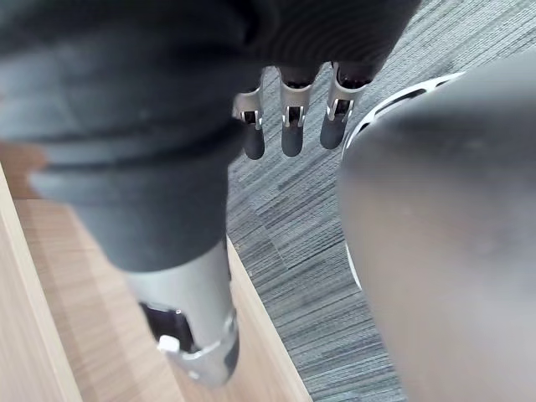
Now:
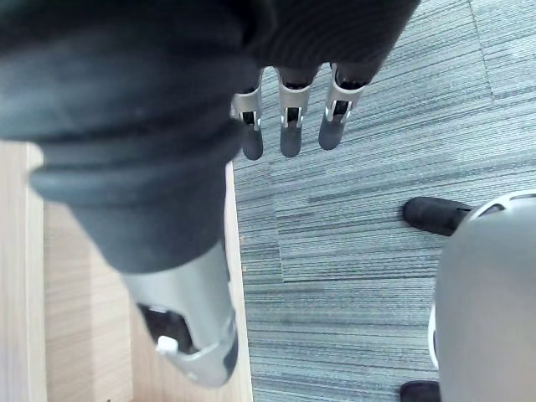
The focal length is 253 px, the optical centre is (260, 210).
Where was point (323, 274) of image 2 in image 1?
[318, 246]
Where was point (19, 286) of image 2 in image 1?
[41, 346]
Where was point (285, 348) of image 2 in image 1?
[314, 329]
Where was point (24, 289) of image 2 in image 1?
[45, 346]
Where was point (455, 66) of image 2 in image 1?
hidden
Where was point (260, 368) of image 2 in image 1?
[301, 357]
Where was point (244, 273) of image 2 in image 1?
[252, 277]
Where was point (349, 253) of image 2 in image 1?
[331, 218]
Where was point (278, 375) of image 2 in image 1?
[319, 357]
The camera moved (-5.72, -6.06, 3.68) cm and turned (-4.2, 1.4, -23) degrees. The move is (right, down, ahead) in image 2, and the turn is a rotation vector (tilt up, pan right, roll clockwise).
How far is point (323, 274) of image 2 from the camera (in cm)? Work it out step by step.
Match in image 1: (318, 246)
Lens distortion: small
With the camera's turn undone = (318, 246) rotated by (4.2, -1.4, 23) degrees = (296, 246)
Parallax in y = 246 - 274 = -28 px
Pixels from centre = 246 - 210 = 36 px
Depth = (focal length × move down - pixels from centre × move ahead) / parallax = (253 × (-6.06) - 36 × 3.68) / (-28) = (-1533.18 - 132.48) / (-28) = -1665.66 / (-28) = 59.5 cm
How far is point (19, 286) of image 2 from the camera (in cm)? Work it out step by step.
Match in image 1: (41, 346)
Lens distortion: small
With the camera's turn undone = (41, 346) rotated by (4.2, -1.4, 23) degrees = (3, 230)
Parallax in y = 230 - 286 = -56 px
Pixels from centre = 230 - 210 = 20 px
Depth = (focal length × move down - pixels from centre × move ahead) / parallax = (253 × (-6.06) - 20 × 3.68) / (-56) = (-1533.18 - 73.6) / (-56) = -1606.78 / (-56) = 28.7 cm
